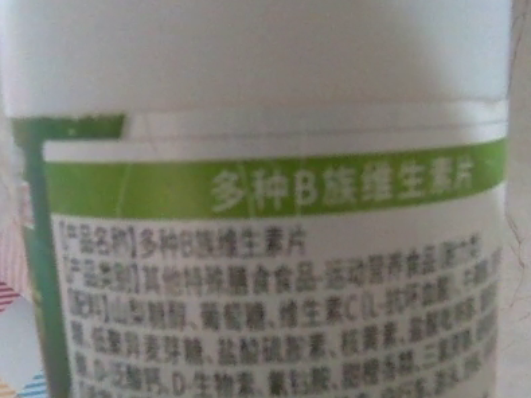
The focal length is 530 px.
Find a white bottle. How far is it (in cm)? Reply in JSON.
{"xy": [256, 84], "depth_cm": 4.2}
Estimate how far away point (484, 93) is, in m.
0.050
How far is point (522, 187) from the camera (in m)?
0.115
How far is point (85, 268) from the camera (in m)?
0.047
